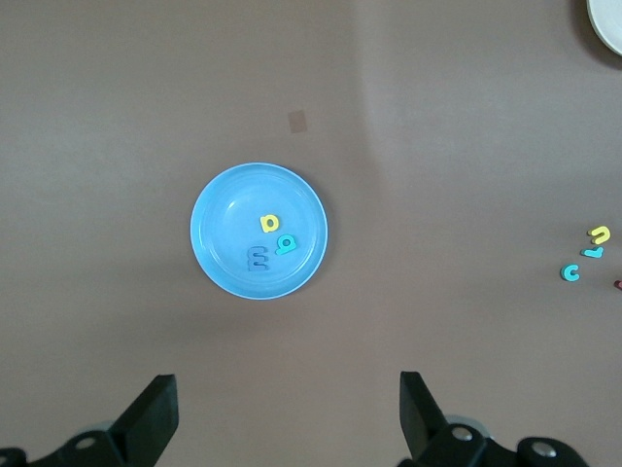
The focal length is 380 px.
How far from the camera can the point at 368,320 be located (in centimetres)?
58.1

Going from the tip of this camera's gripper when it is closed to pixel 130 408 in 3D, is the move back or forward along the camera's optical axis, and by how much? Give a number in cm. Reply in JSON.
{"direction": "back", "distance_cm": 4.2}

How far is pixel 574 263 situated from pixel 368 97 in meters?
0.394

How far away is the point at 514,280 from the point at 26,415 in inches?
31.94

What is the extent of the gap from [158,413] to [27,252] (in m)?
0.593

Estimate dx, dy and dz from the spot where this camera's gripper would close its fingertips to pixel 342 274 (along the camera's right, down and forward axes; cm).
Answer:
(5.4, -0.6, 40.7)

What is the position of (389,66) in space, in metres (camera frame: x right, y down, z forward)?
(0.106, -0.241, 0.528)

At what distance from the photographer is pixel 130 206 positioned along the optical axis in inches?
22.23

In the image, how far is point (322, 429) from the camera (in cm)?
60.8

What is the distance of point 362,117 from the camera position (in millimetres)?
539

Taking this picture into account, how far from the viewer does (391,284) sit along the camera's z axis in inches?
22.51

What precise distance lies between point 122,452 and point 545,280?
0.611 meters

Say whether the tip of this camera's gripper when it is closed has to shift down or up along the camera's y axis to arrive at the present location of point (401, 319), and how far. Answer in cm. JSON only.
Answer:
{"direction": "down", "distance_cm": 6.4}

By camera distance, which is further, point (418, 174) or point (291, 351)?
point (291, 351)

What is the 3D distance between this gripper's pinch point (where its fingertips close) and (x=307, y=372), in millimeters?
456

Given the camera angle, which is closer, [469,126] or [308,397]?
[469,126]

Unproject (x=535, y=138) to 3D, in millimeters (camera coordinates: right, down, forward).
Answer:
(319, -142, 537)

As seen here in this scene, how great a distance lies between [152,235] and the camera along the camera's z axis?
570 mm

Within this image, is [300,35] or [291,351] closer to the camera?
[300,35]

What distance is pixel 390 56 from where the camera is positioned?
0.526 meters

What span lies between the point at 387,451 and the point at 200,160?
1.798ft

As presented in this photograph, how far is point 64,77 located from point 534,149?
0.687m

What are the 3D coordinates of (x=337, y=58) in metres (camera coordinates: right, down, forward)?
(0.033, -0.252, 0.528)

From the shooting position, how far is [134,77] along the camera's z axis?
0.538m

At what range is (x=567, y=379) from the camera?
58.7cm
